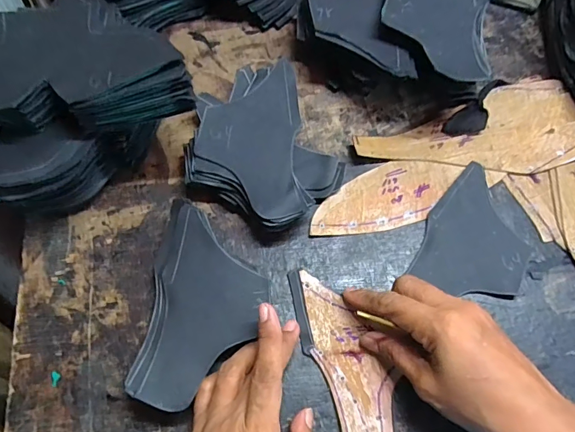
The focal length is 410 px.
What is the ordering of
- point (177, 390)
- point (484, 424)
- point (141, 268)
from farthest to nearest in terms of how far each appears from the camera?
point (141, 268), point (177, 390), point (484, 424)

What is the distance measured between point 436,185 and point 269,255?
160 mm

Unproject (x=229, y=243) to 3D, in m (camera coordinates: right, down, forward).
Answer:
(-0.049, 0.024, 0.347)

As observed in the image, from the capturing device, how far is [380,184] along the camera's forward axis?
37.0cm

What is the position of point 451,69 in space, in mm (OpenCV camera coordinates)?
(129, -115, 341)

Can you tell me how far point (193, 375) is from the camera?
0.28 meters

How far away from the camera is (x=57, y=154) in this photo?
12.01 inches

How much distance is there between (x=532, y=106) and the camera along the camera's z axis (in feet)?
1.30

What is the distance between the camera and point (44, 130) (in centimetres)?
31.3

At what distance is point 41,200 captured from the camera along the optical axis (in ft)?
1.04

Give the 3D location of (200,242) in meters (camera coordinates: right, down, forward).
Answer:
(-0.068, 0.021, 0.318)

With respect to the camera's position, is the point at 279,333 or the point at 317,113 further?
the point at 317,113

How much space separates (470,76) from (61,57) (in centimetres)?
30.7

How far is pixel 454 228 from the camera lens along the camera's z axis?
34.6 cm

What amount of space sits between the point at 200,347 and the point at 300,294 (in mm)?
87

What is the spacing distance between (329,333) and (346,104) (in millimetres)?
221

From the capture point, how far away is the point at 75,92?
0.931 ft

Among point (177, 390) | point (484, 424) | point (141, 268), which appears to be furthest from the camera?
point (141, 268)

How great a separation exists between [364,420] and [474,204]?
0.646 feet

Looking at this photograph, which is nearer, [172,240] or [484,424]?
[484,424]

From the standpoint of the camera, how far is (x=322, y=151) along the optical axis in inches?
15.26

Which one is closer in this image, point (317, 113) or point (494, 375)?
point (494, 375)

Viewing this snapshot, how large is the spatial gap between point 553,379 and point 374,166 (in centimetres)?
21.6
